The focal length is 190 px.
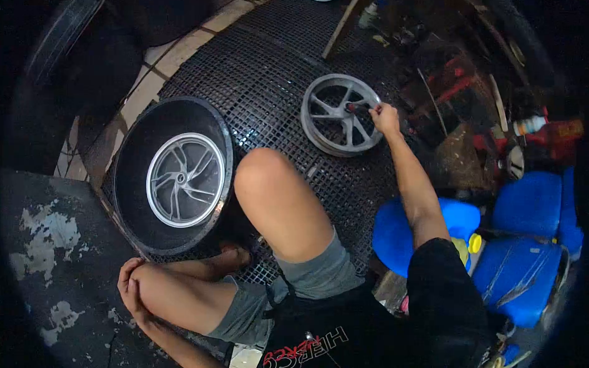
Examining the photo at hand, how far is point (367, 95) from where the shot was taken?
0.73m

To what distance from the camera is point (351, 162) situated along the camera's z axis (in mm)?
831

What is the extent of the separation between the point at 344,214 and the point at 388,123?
0.46 meters

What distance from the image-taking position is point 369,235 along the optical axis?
0.81m

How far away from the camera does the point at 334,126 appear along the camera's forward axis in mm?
808

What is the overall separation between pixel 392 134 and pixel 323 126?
0.42 m

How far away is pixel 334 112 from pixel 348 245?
0.57 m

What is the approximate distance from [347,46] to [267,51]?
466 mm

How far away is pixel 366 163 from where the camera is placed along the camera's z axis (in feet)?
2.76

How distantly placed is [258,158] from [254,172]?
2.2cm

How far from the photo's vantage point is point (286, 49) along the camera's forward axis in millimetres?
847

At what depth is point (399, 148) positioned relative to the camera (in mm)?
424

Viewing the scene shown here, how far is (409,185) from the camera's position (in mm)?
354

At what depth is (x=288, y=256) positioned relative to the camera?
33.2cm

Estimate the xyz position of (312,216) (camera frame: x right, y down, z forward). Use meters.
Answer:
(0.030, 0.054, 0.318)

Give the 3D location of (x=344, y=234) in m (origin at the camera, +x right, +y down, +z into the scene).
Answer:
(0.220, 0.219, 0.806)

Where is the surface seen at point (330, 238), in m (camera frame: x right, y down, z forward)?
(0.067, 0.102, 0.346)

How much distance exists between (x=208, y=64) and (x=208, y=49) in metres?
0.13
